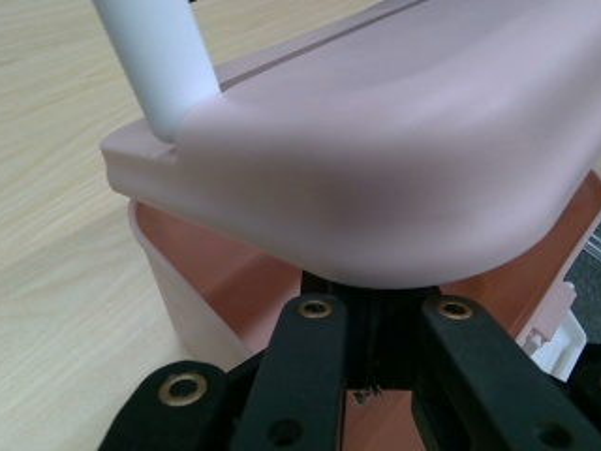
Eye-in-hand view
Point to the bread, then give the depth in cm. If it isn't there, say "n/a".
n/a

Find the lid. Give the pixel, then the depth in cm. If it isn't there, say "n/a".
399,141, 6.8 cm

